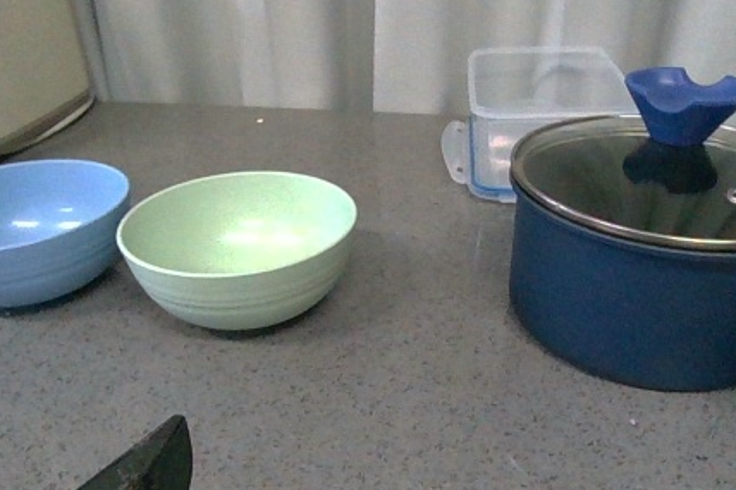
the green bowl at (236, 251) width (real) (cm): 12
range to the green bowl at (236, 251) (cm): 44
